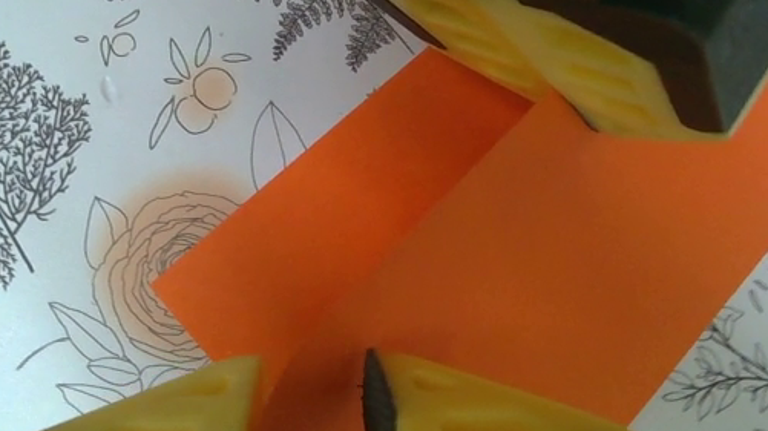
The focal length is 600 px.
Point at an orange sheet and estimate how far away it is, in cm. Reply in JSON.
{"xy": [313, 233], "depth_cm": 13.4}
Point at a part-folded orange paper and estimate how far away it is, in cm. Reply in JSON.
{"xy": [548, 256], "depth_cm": 10.4}
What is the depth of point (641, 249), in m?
0.107
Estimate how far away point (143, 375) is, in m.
0.131
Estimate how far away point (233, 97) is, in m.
0.145
